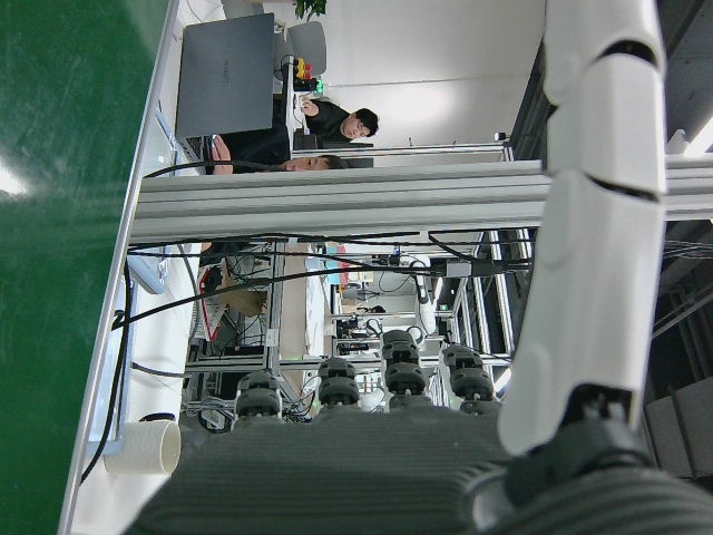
Which of the spot at pixel (538,415) and the spot at pixel (75,310) is at the front, depth-wise? That's the spot at pixel (538,415).
Determine the distance from the spot at pixel (194,46) to the spot at pixel (75,310). Give it in cm. Roughly 113.2 centimetres.
What distance separates the spot at pixel (86,166) from the camera? Give it in cm. Close to 29.2 centimetres.
What's the camera depth reading for the spot at pixel (414,417)? Give it in cm. Roughly 10.1 centimetres.
Which object has the greater depth, the spot at pixel (607,291) or the spot at pixel (194,46)? The spot at pixel (194,46) is more distant.
